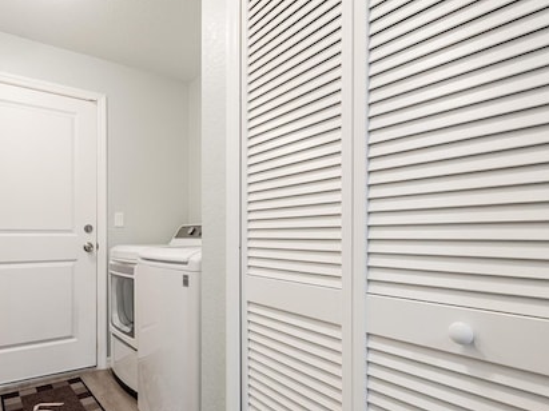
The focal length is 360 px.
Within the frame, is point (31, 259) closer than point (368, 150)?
No

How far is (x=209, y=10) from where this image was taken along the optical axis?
52.2 inches

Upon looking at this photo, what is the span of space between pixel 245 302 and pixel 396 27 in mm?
796

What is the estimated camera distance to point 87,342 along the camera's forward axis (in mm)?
2384

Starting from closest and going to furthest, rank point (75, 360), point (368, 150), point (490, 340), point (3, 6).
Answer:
point (490, 340) → point (368, 150) → point (3, 6) → point (75, 360)

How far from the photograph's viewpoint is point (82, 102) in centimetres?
254

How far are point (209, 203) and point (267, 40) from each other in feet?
1.79

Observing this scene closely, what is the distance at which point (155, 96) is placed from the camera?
293 cm

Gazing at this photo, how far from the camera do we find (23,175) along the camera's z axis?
7.31 feet

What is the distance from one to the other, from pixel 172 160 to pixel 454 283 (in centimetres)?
267

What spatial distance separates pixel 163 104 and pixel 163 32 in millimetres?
704

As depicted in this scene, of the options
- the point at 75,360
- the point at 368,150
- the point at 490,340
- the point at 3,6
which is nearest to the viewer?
the point at 490,340

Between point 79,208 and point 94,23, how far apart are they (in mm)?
1190

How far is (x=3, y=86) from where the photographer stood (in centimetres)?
221

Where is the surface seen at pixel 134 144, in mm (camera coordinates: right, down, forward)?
(-1102, -466, 2772)

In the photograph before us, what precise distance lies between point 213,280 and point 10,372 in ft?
6.12

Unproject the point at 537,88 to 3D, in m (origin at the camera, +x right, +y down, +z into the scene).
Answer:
(0.38, -0.17, 0.60)

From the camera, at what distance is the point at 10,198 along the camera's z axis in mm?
2170

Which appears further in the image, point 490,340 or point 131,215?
point 131,215

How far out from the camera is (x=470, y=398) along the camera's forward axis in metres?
0.63

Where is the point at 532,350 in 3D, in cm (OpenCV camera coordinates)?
(38, 22, 57)

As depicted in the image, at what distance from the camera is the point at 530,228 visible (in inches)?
23.3

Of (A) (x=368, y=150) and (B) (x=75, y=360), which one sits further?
(B) (x=75, y=360)
